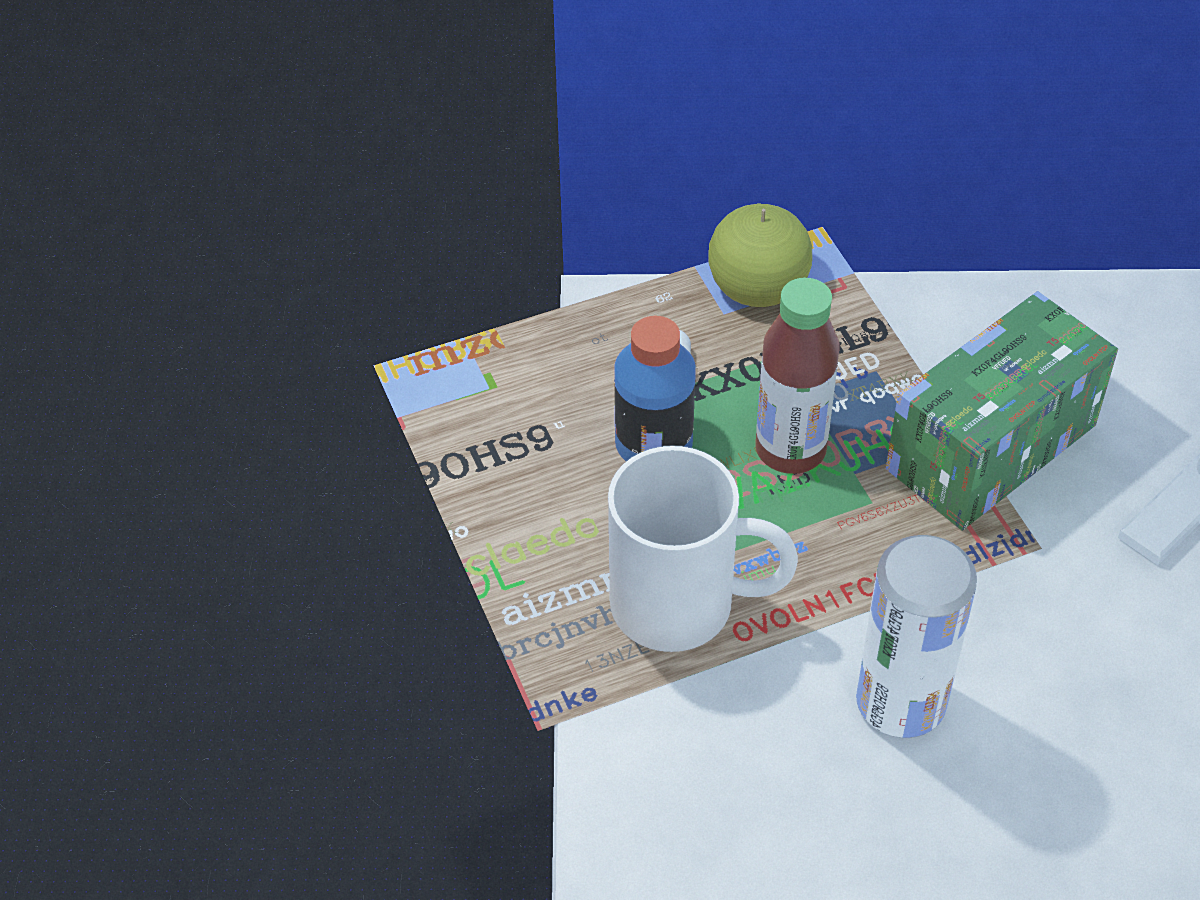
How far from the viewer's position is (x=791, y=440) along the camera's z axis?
1.225m

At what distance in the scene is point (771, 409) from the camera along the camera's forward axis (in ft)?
3.977

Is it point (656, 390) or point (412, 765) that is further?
point (412, 765)

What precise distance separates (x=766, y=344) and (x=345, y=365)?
3.492 feet

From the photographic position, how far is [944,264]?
181.8cm

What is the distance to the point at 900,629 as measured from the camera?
1.044m

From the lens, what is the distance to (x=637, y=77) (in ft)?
5.384

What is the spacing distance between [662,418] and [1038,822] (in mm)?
330

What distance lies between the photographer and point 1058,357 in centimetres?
120.8

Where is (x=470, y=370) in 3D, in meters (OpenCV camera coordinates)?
(-0.087, -0.053, 1.309)

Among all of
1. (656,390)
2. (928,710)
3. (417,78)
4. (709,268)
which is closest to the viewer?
(928,710)

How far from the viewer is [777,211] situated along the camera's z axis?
1.310 m

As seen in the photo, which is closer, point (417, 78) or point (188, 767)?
point (188, 767)

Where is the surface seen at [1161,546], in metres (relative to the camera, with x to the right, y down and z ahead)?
(0.344, 0.059, 1.198)

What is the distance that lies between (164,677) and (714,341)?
2.761 feet

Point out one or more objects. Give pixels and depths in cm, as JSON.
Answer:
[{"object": "box", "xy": [999, 409], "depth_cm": 118.3}, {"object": "bottle", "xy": [653, 389], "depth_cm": 119.6}]

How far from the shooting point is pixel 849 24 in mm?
1598

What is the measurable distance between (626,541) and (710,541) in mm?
48
